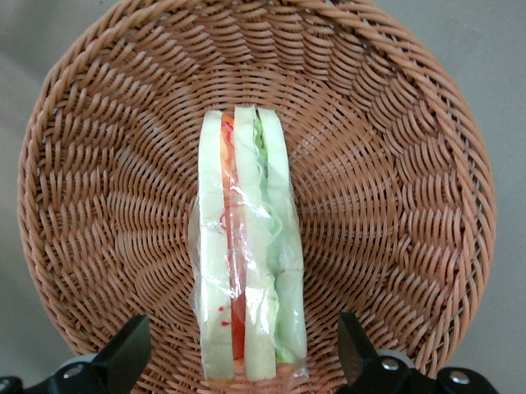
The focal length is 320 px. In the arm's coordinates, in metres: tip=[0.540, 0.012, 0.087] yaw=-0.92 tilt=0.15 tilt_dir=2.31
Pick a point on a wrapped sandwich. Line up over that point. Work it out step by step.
Wrapped sandwich: pixel (246, 262)
Going straight down, the gripper lands at: (241, 303)
Error right in the image ≈ 0.005 m
Error up in the image ≈ 0.026 m
Image right, in the arm's axes = (cos(yaw), sin(yaw)) = (cos(-0.92), sin(-0.92)) = (0.606, -0.796)
Image up, in the arm's axes = (-sin(yaw), cos(yaw)) = (0.796, 0.606)
Move = error right · image right + error up · image up = 0.005 · (0.606, -0.796) + 0.026 · (0.796, 0.606) = (0.024, 0.012) m
Target = tip + move = (0.540, 0.012) + (0.024, 0.012) = (0.564, 0.024) m
Length of the move = √(0.024² + 0.012²) = 0.027 m
Already lined up (within 0.02 m)? 0.027 ≥ 0.02, so no
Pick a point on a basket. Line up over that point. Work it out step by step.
Basket: pixel (394, 188)
Going straight down, the gripper lands at: (241, 303)
Error right in the image ≈ 0.090 m
Error up in the image ≈ 0.049 m
Image right, in the arm's axes = (cos(yaw), sin(yaw)) = (cos(-0.92), sin(-0.92)) = (0.606, -0.796)
Image up, in the arm's axes = (-sin(yaw), cos(yaw)) = (0.796, 0.606)
Move = error right · image right + error up · image up = 0.090 · (0.606, -0.796) + 0.049 · (0.796, 0.606) = (0.094, -0.042) m
Target = tip + move = (0.540, 0.012) + (0.094, -0.042) = (0.634, -0.030) m
Length of the move = √(0.094² + (-0.042)²) = 0.103 m
Already lined up (within 0.02 m)? 0.103 ≥ 0.02, so no
